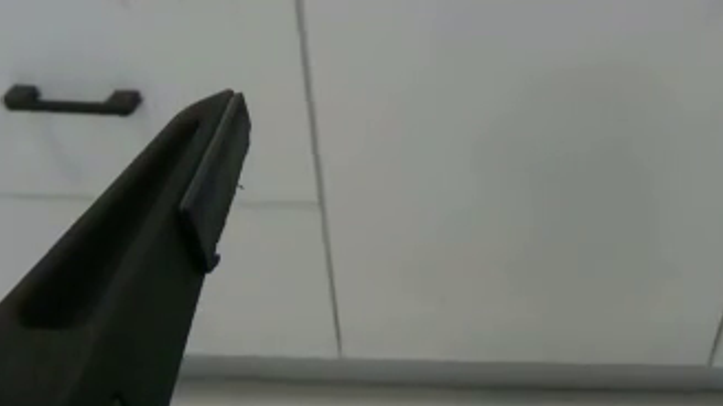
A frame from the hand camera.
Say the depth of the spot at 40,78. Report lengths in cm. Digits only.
61.8
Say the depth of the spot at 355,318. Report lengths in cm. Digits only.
75.3
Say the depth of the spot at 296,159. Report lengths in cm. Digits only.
63.3
